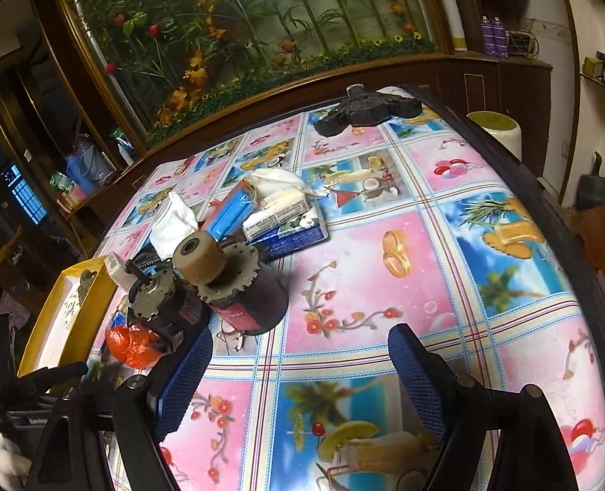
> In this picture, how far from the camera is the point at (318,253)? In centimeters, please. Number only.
24.7
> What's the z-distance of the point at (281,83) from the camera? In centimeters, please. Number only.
112.8
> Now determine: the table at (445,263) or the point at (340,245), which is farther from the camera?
point at (340,245)
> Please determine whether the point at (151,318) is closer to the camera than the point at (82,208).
yes
